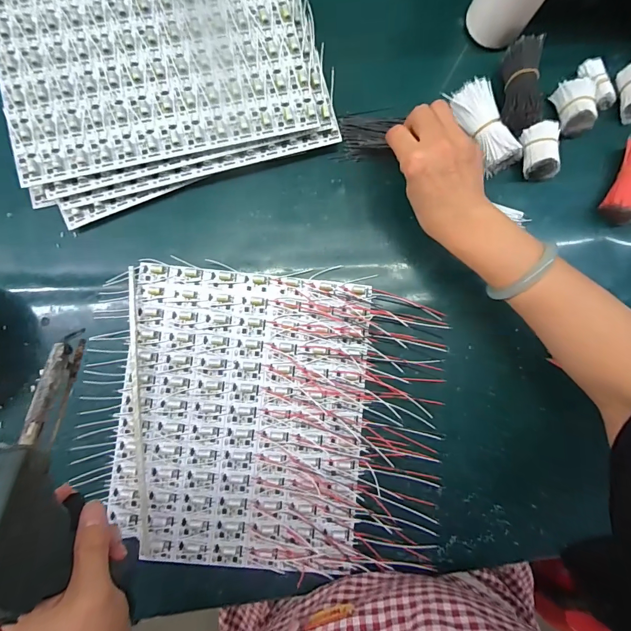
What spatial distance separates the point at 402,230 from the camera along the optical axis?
1.329ft

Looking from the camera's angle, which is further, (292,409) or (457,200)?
(292,409)

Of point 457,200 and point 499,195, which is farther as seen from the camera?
point 499,195

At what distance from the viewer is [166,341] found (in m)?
0.393

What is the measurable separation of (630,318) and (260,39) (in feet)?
1.390

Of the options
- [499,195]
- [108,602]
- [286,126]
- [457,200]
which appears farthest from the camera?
[499,195]

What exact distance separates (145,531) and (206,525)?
0.058 metres

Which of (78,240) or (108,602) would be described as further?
(78,240)

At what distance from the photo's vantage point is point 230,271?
399 millimetres

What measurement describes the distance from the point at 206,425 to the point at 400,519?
0.217 m

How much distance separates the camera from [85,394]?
39.1 cm

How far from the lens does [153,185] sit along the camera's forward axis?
389 millimetres

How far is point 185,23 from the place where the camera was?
37.9 cm

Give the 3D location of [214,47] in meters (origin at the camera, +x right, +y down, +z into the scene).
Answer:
(-0.100, -0.268, 0.379)

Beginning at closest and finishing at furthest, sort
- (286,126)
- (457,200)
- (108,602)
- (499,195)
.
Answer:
(108,602) → (457,200) → (286,126) → (499,195)

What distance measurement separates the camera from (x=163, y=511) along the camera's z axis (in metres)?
0.377

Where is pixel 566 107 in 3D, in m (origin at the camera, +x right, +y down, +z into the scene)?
(0.270, -0.223, 0.408)

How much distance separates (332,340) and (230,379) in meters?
0.114

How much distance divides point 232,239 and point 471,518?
38.0 cm

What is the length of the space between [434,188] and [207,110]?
0.235m

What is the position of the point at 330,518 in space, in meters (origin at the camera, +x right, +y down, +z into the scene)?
(0.016, 0.205, 0.383)

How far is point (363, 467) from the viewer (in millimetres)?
388

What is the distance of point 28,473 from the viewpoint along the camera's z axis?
239mm
